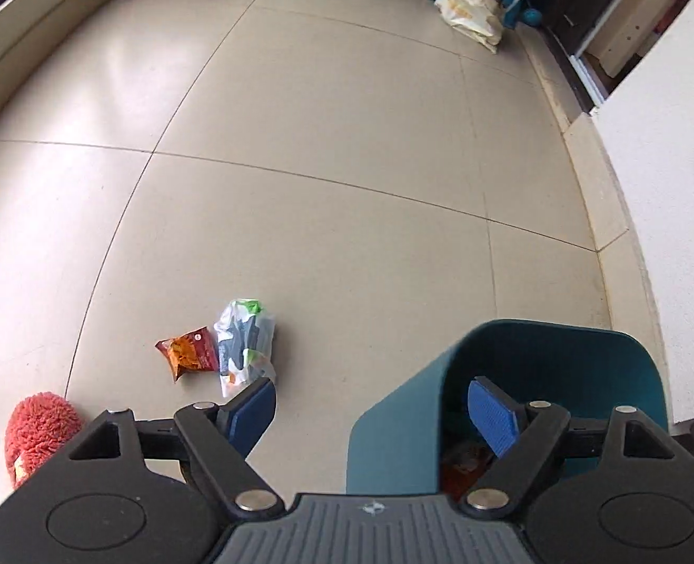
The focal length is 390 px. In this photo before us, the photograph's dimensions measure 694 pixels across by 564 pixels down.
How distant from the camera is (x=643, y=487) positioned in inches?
1.94

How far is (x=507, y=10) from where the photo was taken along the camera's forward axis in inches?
38.58

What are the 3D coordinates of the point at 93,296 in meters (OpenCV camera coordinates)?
(-0.350, 0.019, 0.461)

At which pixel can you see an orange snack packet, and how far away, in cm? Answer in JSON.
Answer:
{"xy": [189, 353], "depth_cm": 44.4}

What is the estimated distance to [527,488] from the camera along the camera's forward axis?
0.192 ft

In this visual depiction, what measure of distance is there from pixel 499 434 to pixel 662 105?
841mm

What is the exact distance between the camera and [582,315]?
632 millimetres

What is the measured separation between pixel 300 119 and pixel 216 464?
2.281 feet

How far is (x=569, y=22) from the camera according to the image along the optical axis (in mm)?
1006

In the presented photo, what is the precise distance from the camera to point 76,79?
2.033 feet

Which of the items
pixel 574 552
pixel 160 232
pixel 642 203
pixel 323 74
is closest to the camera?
pixel 574 552

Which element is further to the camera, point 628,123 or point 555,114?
point 555,114

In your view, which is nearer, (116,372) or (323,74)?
(116,372)

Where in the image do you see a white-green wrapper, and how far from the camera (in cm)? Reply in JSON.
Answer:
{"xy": [242, 344], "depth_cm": 44.8}

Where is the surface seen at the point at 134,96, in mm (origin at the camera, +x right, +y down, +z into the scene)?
(-423, -362, 628)

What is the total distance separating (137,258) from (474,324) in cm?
50.2

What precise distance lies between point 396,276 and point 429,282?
0.174 feet

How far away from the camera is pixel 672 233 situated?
20.71 inches

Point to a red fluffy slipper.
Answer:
[37,431]

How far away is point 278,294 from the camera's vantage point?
52.5 centimetres
